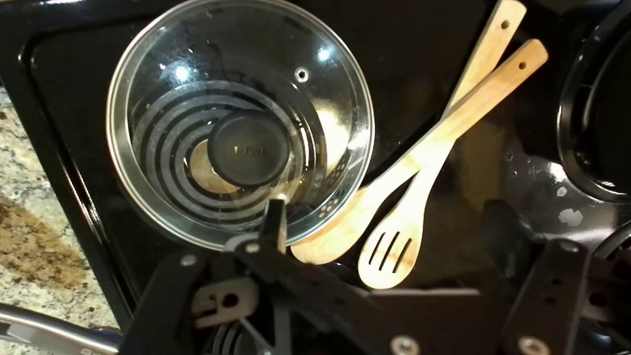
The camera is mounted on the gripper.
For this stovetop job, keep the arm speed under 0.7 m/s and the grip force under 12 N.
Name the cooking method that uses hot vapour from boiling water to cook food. Steaming
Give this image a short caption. Glass lid and wooden utensils on stove
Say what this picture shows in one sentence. A round glass lid and two wooden cooking utensils rest on a black stovetop, with a dark gripper in the foreground.
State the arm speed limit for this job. The arm speed must stay under 0.7 m/s.
Find the depth of the slotted spoon located at x=411, y=206. A rough figure will do. About 0.37 m
How far does the camera sit from the coil burner located at x=170, y=187? A rough figure will do. About 0.32 m
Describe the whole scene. A clear glass lid with a black knob lies over a coil burner on a glossy black stovetop. Two wooden utensils, one of them slotted, lie crossed beside it. A speckled stone countertop shows on the left, and dark gripper parts reach in from the bottom.
which is nearer, the spot at pixel x=419, y=339 or the spot at pixel x=129, y=38 The spot at pixel x=419, y=339
